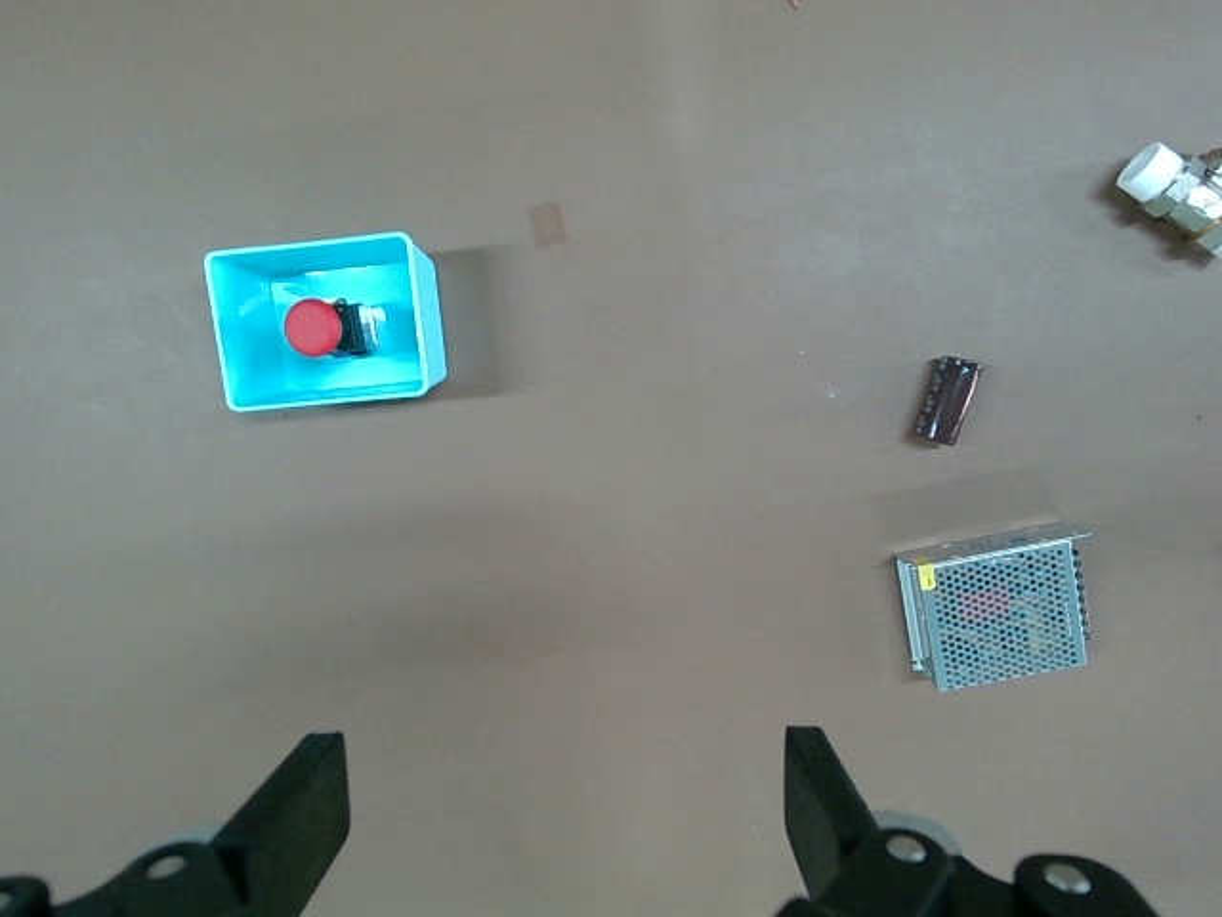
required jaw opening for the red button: 3.7 centimeters
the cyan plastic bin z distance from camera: 55.7 centimeters
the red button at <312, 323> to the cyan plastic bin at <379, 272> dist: 9.0 centimeters
